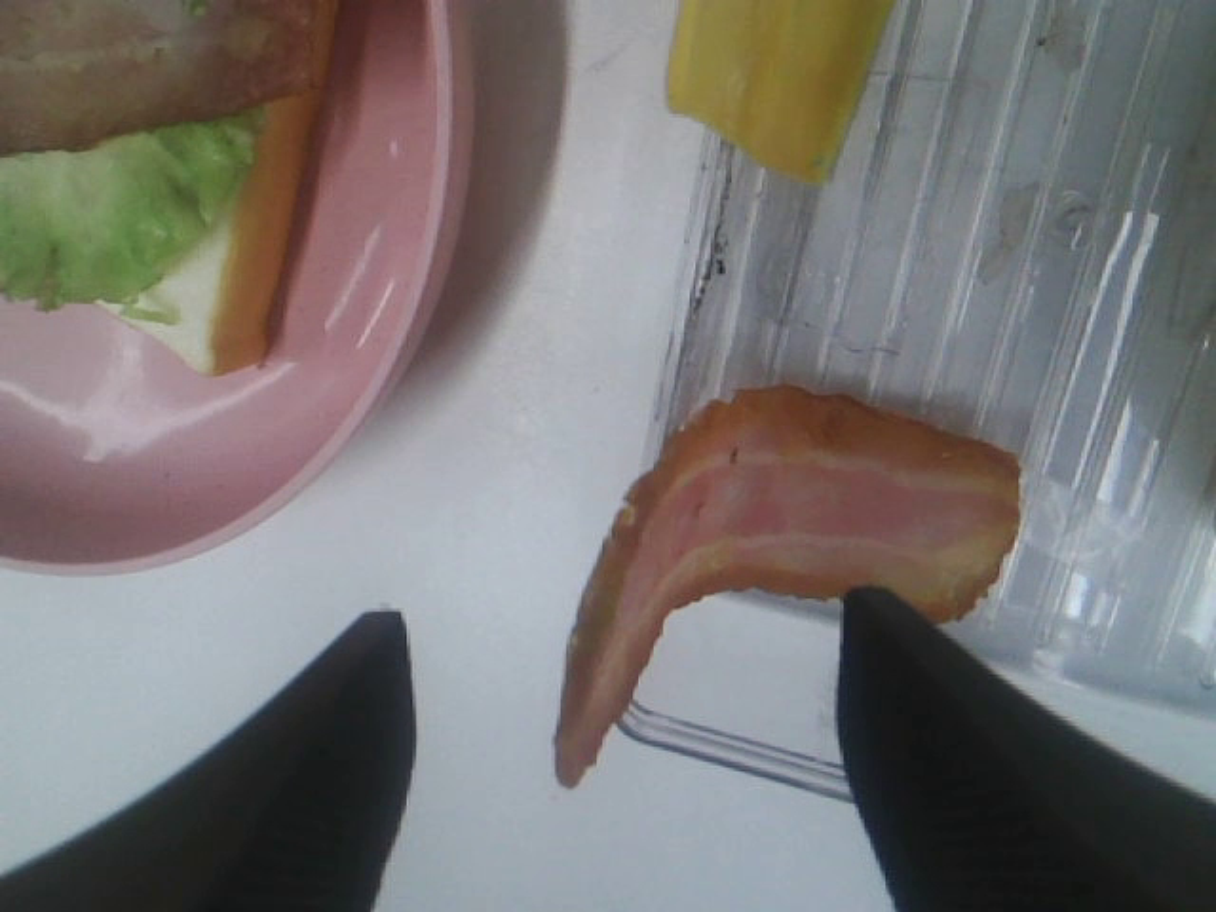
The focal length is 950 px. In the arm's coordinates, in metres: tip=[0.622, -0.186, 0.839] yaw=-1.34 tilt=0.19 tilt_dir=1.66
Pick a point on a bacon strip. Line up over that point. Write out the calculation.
Bacon strip: pixel (791, 493)
Going straight down, the gripper lands at: (634, 577)
Gap right in the image ≈ 0.025 m
Gap up in the image ≈ -0.008 m (as if seen from straight overhead; perspective puts the point's pixel above the landing spot)
Image right, in the arm's axes = (cos(yaw), sin(yaw)) = (cos(-1.34), sin(-1.34)) = (0.229, -0.973)
Image up, in the arm's axes = (-sin(yaw), cos(yaw)) = (0.973, 0.229)
Move = gap right × image right + gap up × image up = 0.025 × (0.229, -0.973) + (-0.008) × (0.973, 0.229) = (-0.002, -0.026) m
New position = tip + move = (0.622, -0.186) + (-0.002, -0.026) = (0.620, -0.212) m
Distance to move = √((-0.002)² + (-0.026)²) = 0.026 m
Lined up already (within 0.02 m)? 0.026 ≥ 0.02, so no
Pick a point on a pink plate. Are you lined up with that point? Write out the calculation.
Pink plate: pixel (141, 460)
Going straight down, the gripper lands at: (634, 577)
Gap right in the image ≈ -0.130 m
Gap up in the image ≈ -0.019 m (as if seen from straight overhead; perspective puts the point's pixel above the landing spot)
Image right, in the arm's axes = (cos(yaw), sin(yaw)) = (cos(-1.34), sin(-1.34)) = (0.229, -0.973)
Image up, in the arm's axes = (-sin(yaw), cos(yaw)) = (0.973, 0.229)
Move = gap right × image right + gap up × image up = -0.130 × (0.229, -0.973) + (-0.019) × (0.973, 0.229) = (-0.048, 0.122) m
New position = tip + move = (0.622, -0.186) + (-0.048, 0.122) = (0.574, -0.064) m
Distance to move = √((-0.048)² + 0.122²) = 0.131 m
Lined up (within 0.02 m)? 0.131 ≥ 0.02, so no
